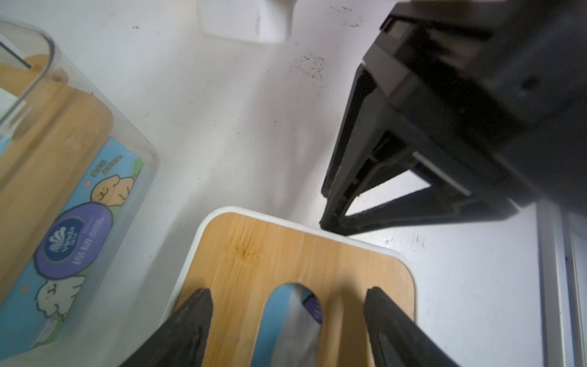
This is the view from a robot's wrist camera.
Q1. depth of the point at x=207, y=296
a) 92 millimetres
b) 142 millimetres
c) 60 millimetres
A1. a)

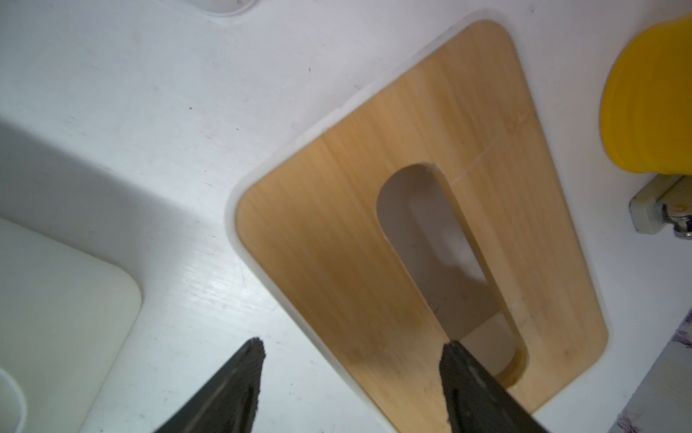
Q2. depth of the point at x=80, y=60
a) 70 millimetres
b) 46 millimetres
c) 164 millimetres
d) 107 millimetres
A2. d)

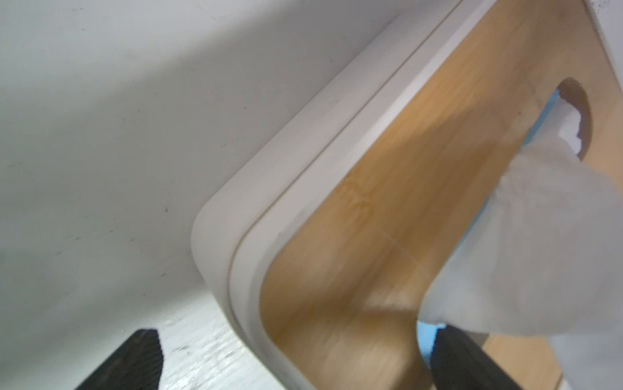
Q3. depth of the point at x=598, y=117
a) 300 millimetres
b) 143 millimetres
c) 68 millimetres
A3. b)

